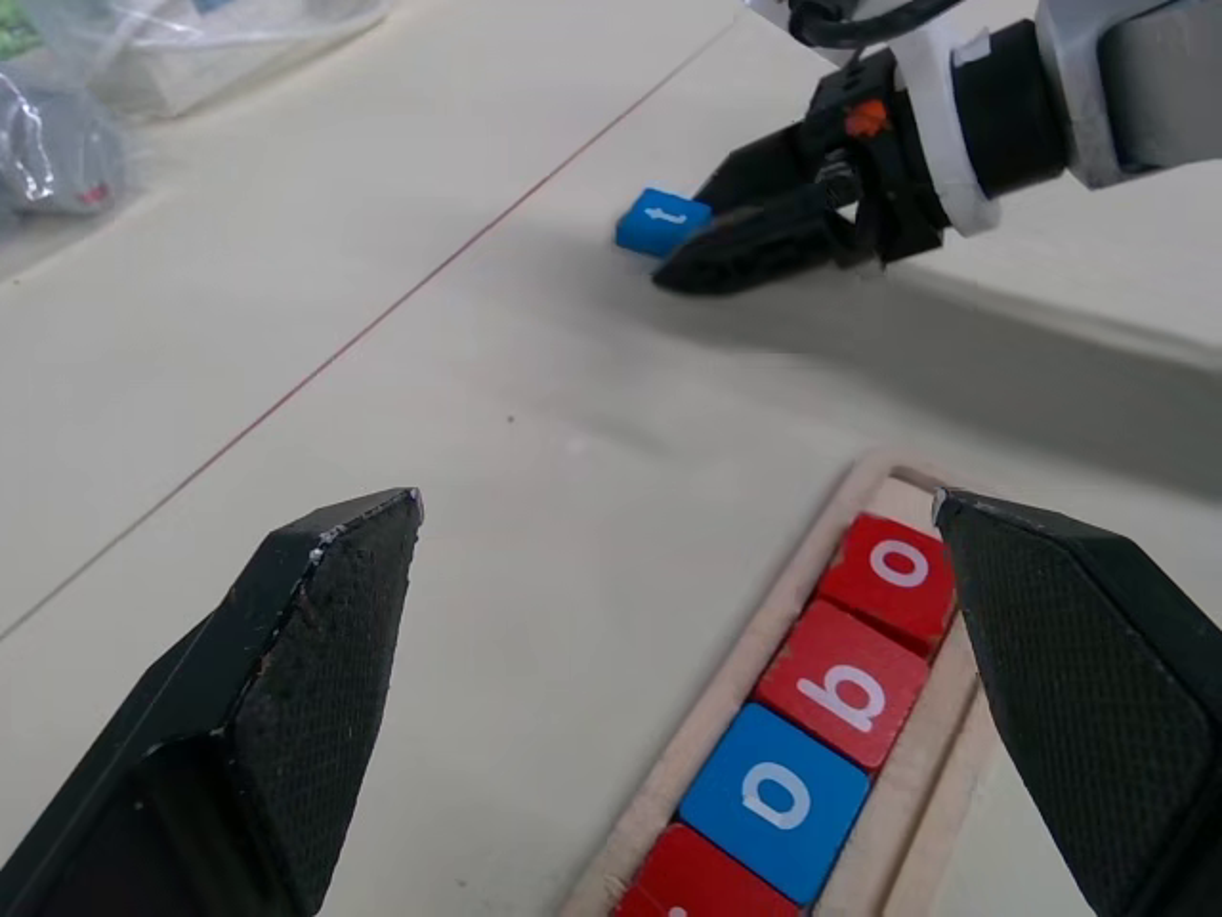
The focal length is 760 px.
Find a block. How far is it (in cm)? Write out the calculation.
Position in the image: (774, 797)
Edges: (708, 758), (841, 844)
Apparent size = √((841 - 708)² + (844 - 758)²) = 158 px
Actual size ≈ 3.1 cm
Distance from the camera = focal length × actual size / apparent size = 760 × 3.1 / 158 = 14.9 cm
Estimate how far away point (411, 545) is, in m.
0.10
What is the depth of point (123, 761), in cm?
5.4
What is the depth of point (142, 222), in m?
0.31
